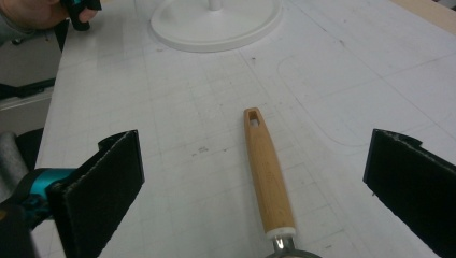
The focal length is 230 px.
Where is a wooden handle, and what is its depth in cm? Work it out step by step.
Pixel: (265, 167)
Opposite edges: (253, 175), (279, 169)
Size in pixels = √((279 − 253)² + (175 − 169)²) = 27 px
True size ≈ 2.1 cm
Distance from the camera = focal length × true size / size in pixels = 230 × 2.1 / 27 = 17.9 cm
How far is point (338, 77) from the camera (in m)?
0.263
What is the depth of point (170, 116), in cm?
25.2
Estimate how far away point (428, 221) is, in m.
0.066
